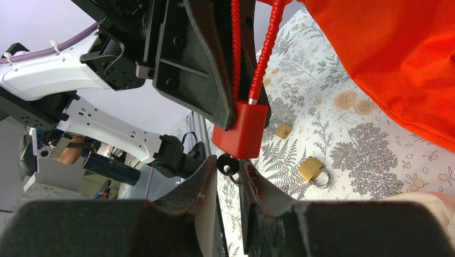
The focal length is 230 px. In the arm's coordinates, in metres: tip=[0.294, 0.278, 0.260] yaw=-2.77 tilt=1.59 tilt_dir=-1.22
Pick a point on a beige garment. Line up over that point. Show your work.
Beige garment: pixel (438, 202)
Where the gripper would land: (228, 159)
Offset right in the image ≈ 0.082 m
Offset up in the image ≈ 0.002 m
Image right, in the arm's axes = (cos(yaw), sin(yaw)) = (cos(-2.77), sin(-2.77)) = (-0.932, -0.363)
Image up, in the arm's axes = (-sin(yaw), cos(yaw)) = (0.363, -0.932)
Move = offset right * image right + offset up * image up = 0.082 * (-0.932, -0.363) + 0.002 * (0.363, -0.932) = (-0.076, -0.032) m
Goal = tip + move = (0.294, 0.278) + (-0.076, -0.032) = (0.218, 0.246) m
Length of the move = sqrt((-0.076)^2 + (-0.032)^2) = 0.082 m
Lined up before the move (within 0.02 m)? 0.082 >= 0.02, so no
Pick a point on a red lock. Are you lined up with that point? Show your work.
Red lock: pixel (239, 141)
Where the gripper would land: (228, 159)
Offset right in the image ≈ 0.023 m
Offset up in the image ≈ -0.006 m, after correcting for the viewing angle (in raw pixels, the point is above the landing spot)
Image right, in the arm's axes = (cos(yaw), sin(yaw)) = (cos(-2.77), sin(-2.77)) = (-0.932, -0.363)
Image up, in the arm's axes = (-sin(yaw), cos(yaw)) = (0.363, -0.932)
Move = offset right * image right + offset up * image up = 0.023 * (-0.932, -0.363) + (-0.006) * (0.363, -0.932) = (-0.024, -0.003) m
Goal = tip + move = (0.294, 0.278) + (-0.024, -0.003) = (0.270, 0.275) m
Length of the move = sqrt((-0.024)^2 + (-0.003)^2) = 0.024 m
Lined up (within 0.02 m)? 0.024 >= 0.02, so no
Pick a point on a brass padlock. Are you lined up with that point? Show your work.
Brass padlock: pixel (310, 169)
Where the gripper would land: (228, 159)
Offset right in the image ≈ -0.050 m, after correcting for the viewing angle (in raw pixels, the point is right of the landing spot)
Offset up in the image ≈ 0.120 m, after correcting for the viewing angle (in raw pixels, the point is below the landing spot)
Image right, in the arm's axes = (cos(yaw), sin(yaw)) = (cos(-2.77), sin(-2.77)) = (-0.932, -0.363)
Image up, in the arm's axes = (-sin(yaw), cos(yaw)) = (0.363, -0.932)
Move = offset right * image right + offset up * image up = -0.050 * (-0.932, -0.363) + 0.120 * (0.363, -0.932) = (0.090, -0.094) m
Goal = tip + move = (0.294, 0.278) + (0.090, -0.094) = (0.384, 0.184) m
Length of the move = sqrt(0.090^2 + (-0.094)^2) = 0.130 m
Lined up (within 0.02 m)? 0.130 >= 0.02, so no
